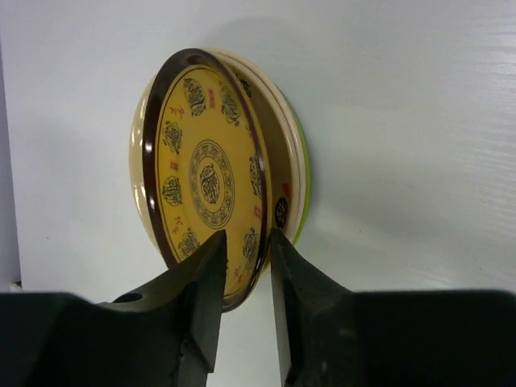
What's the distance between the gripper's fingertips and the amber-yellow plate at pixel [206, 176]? 6.5 cm.
